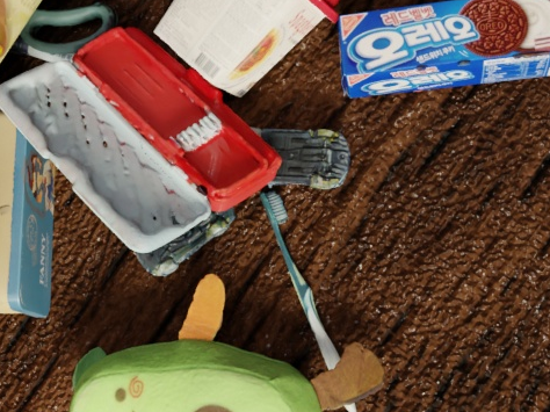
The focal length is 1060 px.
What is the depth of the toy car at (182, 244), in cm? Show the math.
Endpoints: (140, 263), (236, 214)
Real size ~ 8.9 cm
Size in pixels = sqrt((236 - 140)**2 + (263 - 214)**2) = 108 px
Depth = focal length * real size / size in pixels = 1060 * 8.9 / 108 = 87.4 cm
